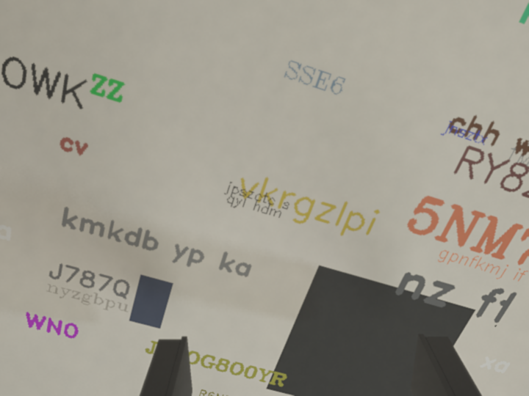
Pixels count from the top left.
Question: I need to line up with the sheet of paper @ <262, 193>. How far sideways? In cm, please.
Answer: left by 1.1 cm

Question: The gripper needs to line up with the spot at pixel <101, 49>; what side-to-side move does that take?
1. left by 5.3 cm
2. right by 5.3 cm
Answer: 1.

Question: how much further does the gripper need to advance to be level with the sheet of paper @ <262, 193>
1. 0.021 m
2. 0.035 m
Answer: 1.

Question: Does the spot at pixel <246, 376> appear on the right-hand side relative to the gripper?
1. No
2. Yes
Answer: 1.

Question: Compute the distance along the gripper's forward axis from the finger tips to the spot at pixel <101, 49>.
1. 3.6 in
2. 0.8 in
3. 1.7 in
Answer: 2.

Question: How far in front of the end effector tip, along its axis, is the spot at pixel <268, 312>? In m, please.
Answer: 0.022 m

